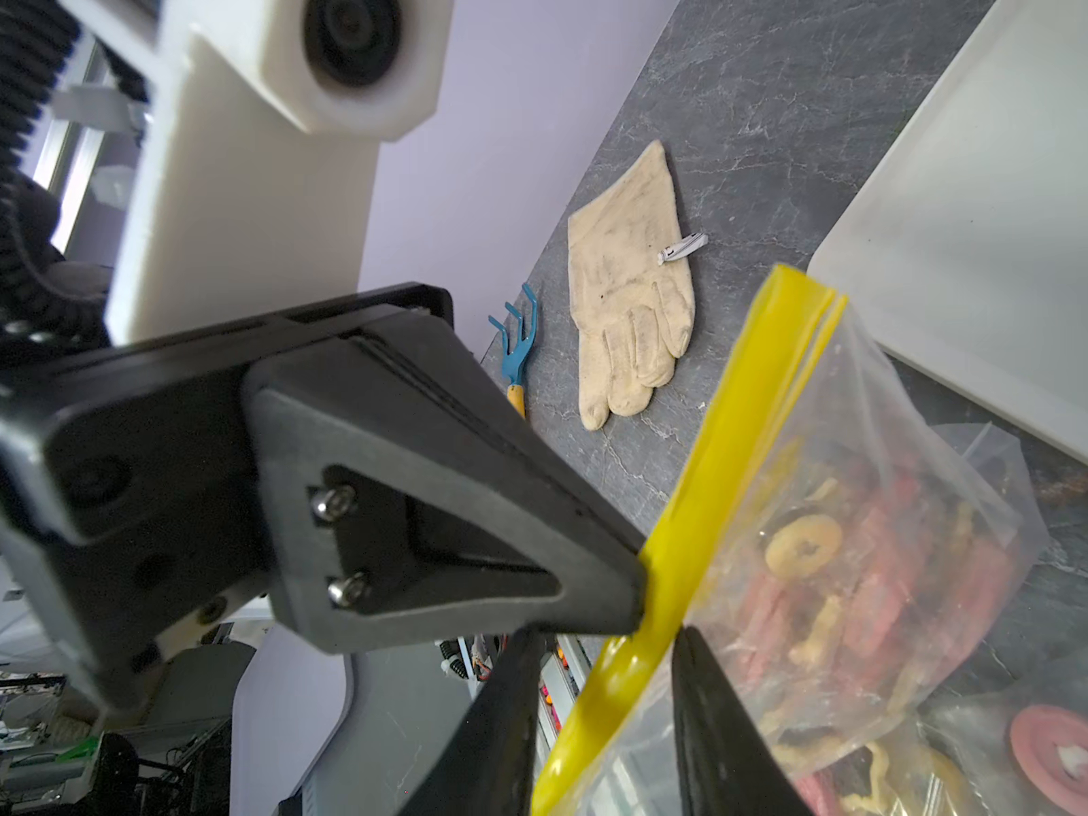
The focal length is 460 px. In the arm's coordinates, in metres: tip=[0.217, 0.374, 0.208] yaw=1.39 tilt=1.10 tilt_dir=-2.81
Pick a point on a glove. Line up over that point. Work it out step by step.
Glove: pixel (630, 304)
Spot straight below the gripper: (879, 639)
Offset right in the image ~ -0.141 m
Offset up in the image ~ 0.243 m
Image right, in the arm's axes = (cos(yaw), sin(yaw)) = (cos(1.39), sin(1.39)) = (0.180, 0.984)
Image up, in the arm's axes = (-sin(yaw), cos(yaw)) = (-0.984, 0.180)
Move = offset right * image right + offset up * image up = -0.141 * (0.180, 0.984) + 0.243 * (-0.984, 0.180) = (-0.264, -0.095) m
Goal = tip + move = (0.217, 0.374) + (-0.264, -0.095) = (-0.047, 0.279) m
Length of the move = sqrt((-0.264)**2 + (-0.095)**2) = 0.281 m
Lined up before moving (within 0.02 m)? 0.281 >= 0.02, so no
